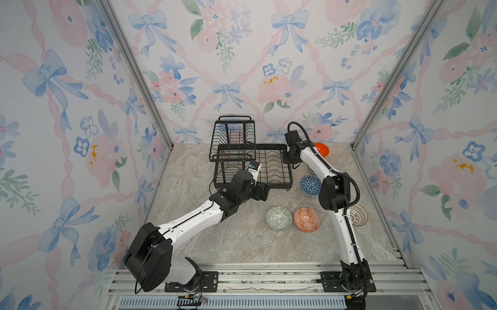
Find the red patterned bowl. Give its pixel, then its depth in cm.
(307, 220), 90.4 cm
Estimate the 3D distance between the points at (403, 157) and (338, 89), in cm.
44.3
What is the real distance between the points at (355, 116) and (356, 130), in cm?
10.9
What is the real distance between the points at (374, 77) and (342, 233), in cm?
75.6
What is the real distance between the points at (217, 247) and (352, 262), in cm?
52.6
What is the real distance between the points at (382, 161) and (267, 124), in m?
0.648
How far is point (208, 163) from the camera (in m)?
1.131
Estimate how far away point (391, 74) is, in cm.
90.1
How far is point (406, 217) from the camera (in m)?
0.849
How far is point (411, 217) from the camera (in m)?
0.826
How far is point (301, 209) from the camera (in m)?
0.899
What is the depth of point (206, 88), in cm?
97.5
